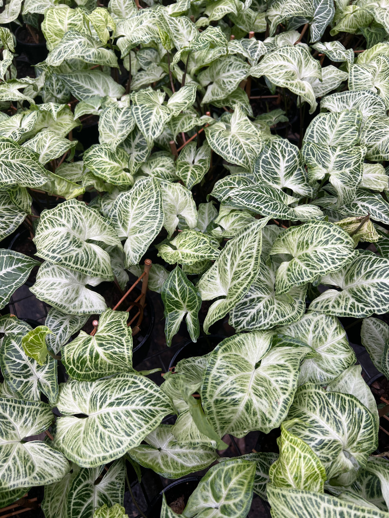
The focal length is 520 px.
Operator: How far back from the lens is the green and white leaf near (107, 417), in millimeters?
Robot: It's about 519 mm away.
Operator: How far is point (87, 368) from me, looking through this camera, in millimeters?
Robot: I'd say 536 mm.
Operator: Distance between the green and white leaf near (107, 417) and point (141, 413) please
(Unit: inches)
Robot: I'd say 1.4 in.
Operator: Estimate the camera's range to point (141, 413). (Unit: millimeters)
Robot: Approximately 513 mm.
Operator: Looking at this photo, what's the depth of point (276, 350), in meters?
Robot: That's 0.522 m.
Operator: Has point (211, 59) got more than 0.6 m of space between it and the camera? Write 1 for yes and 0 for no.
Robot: 1
